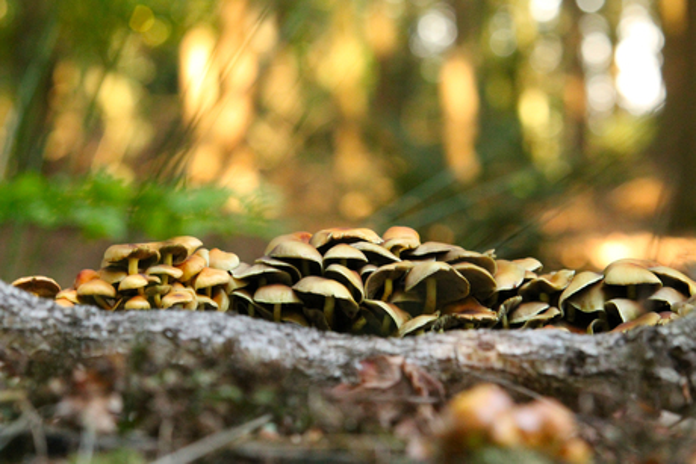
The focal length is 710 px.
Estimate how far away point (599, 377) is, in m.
0.341
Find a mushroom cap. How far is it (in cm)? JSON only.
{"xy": [342, 236], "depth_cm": 41.5}
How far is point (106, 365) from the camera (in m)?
0.342
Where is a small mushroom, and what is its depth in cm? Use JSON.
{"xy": [326, 296], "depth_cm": 40.5}
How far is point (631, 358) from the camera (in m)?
0.341
